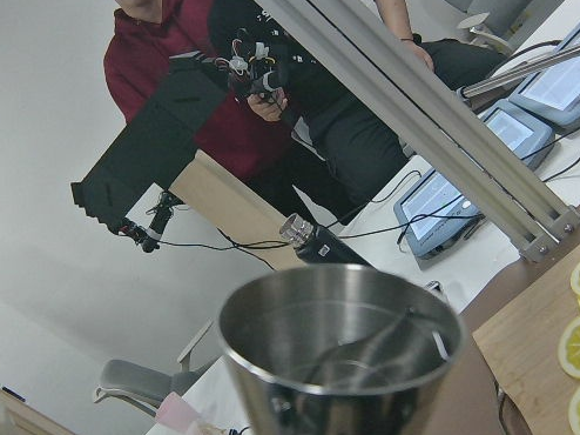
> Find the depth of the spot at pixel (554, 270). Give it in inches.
around 20.9 inches
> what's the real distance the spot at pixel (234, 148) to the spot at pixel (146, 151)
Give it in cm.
around 64.0 centimeters
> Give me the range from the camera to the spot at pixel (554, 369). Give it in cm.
around 46.0 centimeters
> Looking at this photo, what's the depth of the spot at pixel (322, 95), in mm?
around 1547 millimeters
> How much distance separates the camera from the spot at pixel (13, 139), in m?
around 2.371 meters
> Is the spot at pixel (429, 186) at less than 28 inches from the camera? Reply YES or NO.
NO
